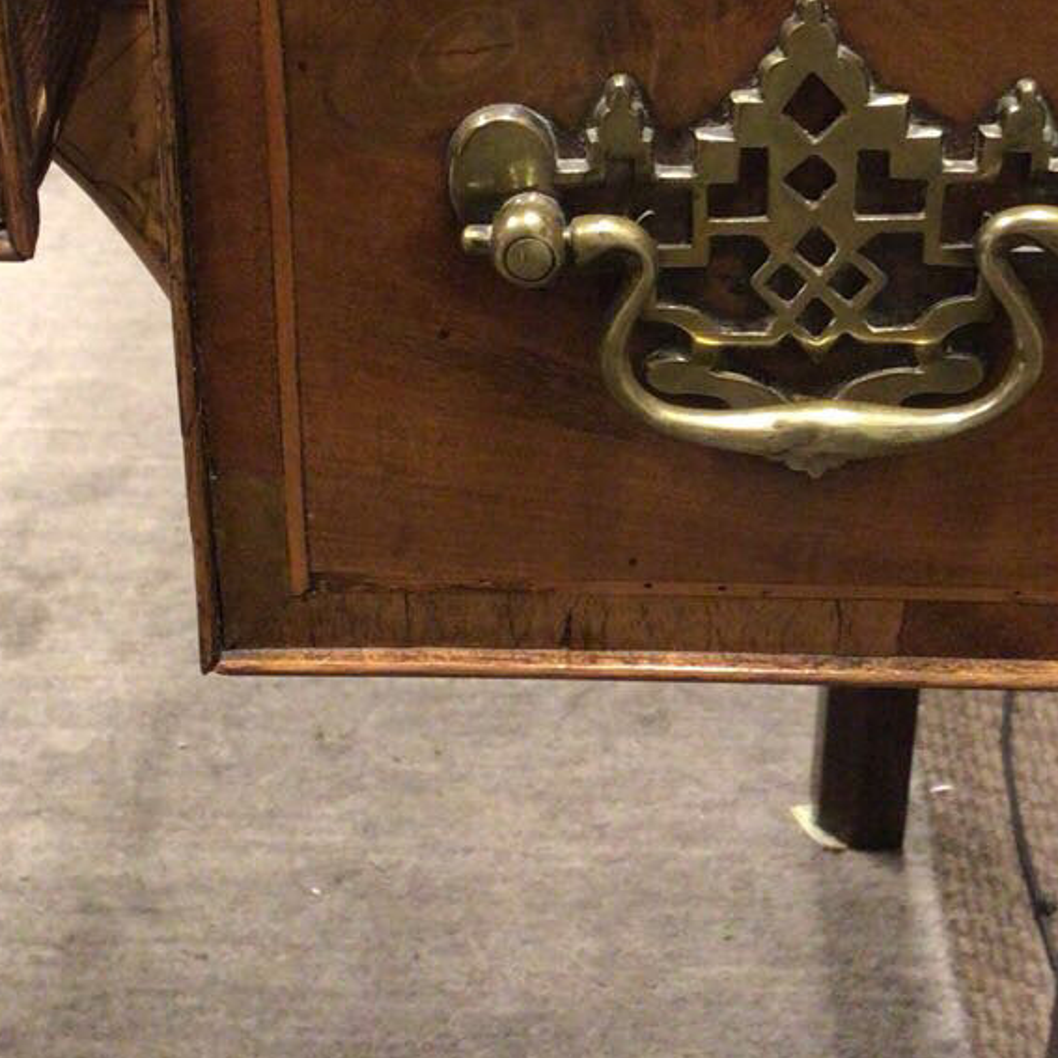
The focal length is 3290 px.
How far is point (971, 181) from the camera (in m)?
0.93
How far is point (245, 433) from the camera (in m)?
0.97
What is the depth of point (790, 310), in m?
0.94
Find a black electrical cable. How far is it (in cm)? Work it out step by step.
Pixel: (1023, 840)
Edge pixels: (1004, 695), (1053, 969)
Span in the image = √((1053 − 1004)² + (969 − 695)²) = 278 px
Physical span ≈ 13.8 cm
Depth = focal length × physical span / span in the image = 3290 × 13.8 / 278 = 163.3 cm
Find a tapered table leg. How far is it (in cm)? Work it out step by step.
Pixel: (866, 765)
Edge pixels: (859, 849), (872, 685)
Span in the image = √((872 − 859)² + (849 − 685)²) = 165 px
Physical span ≈ 8.1 cm
Depth = focal length × physical span / span in the image = 3290 × 8.1 / 165 = 161.5 cm
